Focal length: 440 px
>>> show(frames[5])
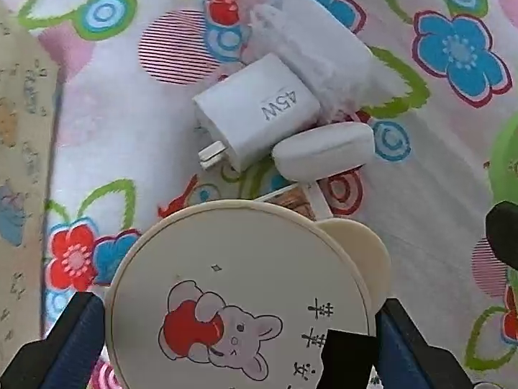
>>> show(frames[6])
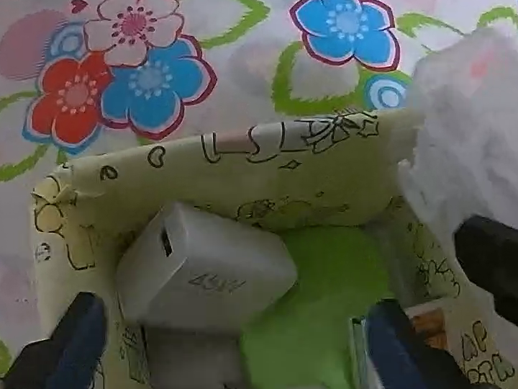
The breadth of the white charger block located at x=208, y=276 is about 6.3 cm.
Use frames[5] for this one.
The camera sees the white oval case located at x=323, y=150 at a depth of 21.8 cm.
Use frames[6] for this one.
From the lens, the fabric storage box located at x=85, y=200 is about 14.0 cm away.
